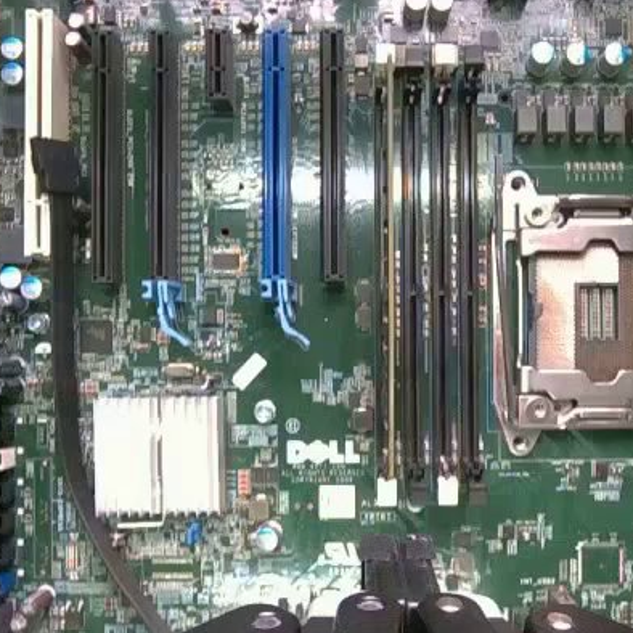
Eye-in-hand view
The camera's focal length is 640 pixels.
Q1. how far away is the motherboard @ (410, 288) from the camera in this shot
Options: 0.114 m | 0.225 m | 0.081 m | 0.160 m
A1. 0.225 m

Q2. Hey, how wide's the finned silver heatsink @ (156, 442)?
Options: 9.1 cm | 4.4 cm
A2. 4.4 cm

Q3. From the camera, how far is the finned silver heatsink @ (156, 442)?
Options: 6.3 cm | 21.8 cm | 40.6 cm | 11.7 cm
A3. 21.8 cm

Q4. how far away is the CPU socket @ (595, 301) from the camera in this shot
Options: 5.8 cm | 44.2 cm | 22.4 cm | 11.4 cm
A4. 22.4 cm

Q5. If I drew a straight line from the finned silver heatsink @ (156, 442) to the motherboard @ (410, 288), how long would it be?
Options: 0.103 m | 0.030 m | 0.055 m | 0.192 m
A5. 0.103 m

